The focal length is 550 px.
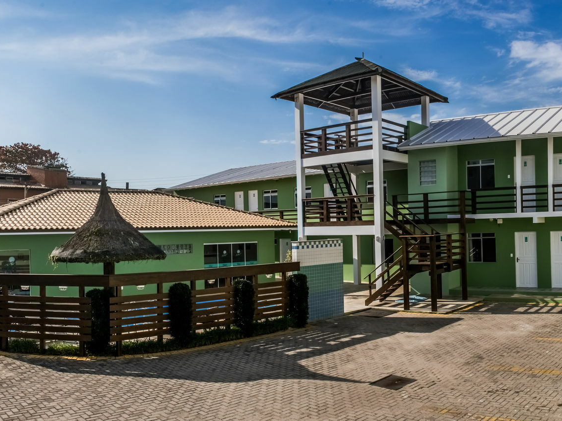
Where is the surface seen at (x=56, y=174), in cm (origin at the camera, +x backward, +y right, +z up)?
(-4707, -1952, 309)

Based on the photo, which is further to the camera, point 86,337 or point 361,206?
point 361,206

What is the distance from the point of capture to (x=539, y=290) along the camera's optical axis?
61.0 ft

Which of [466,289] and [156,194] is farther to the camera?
[156,194]

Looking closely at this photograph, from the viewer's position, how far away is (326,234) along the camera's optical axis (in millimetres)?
19960

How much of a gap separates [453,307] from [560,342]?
15.4ft

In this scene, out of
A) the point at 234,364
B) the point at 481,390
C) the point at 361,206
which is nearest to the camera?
the point at 481,390

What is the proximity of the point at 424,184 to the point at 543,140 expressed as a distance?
4287mm

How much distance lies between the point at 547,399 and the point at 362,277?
1463 centimetres

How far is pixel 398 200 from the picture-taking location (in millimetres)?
21302

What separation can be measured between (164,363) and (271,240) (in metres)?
11.6

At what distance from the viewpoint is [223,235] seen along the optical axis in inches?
764

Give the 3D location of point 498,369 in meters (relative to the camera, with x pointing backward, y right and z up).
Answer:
(-9.36, 3.70, -2.70)

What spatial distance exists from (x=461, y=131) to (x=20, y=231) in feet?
50.1

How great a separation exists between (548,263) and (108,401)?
1634cm

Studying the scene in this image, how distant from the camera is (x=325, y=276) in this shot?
14.4 meters

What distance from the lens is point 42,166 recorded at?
5727 centimetres

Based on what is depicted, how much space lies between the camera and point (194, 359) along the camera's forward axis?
33.6ft

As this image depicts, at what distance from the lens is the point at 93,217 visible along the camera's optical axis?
11.8m

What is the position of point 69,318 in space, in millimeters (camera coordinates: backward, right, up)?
(-10565, -4118, -2101)

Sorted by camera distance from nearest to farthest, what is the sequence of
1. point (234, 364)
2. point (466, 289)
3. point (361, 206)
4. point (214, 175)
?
point (234, 364)
point (466, 289)
point (361, 206)
point (214, 175)

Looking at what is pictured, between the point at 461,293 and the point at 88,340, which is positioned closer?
the point at 88,340

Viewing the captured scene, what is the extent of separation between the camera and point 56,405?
7.63m
